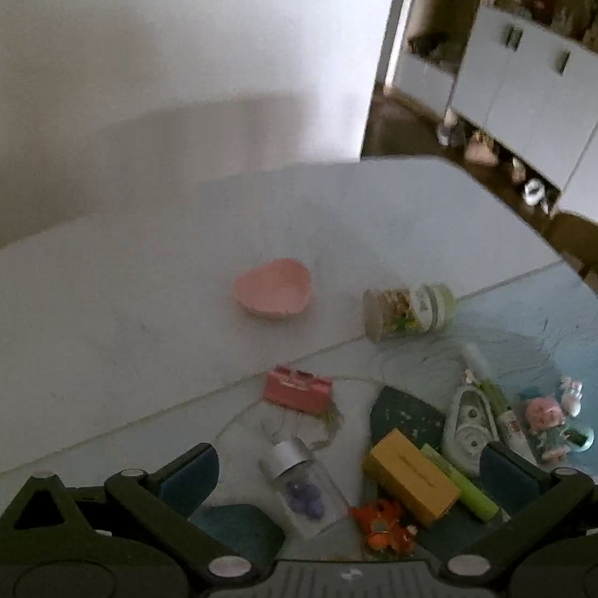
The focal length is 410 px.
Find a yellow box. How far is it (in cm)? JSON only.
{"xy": [411, 476], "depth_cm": 27.7}
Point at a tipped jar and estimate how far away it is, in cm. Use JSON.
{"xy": [405, 310], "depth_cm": 35.3}
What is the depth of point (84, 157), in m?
0.839
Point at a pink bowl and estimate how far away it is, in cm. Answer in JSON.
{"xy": [272, 287], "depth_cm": 37.0}
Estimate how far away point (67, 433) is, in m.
0.275
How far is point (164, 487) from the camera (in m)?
0.097
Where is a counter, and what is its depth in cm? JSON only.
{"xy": [82, 324], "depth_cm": 33.5}
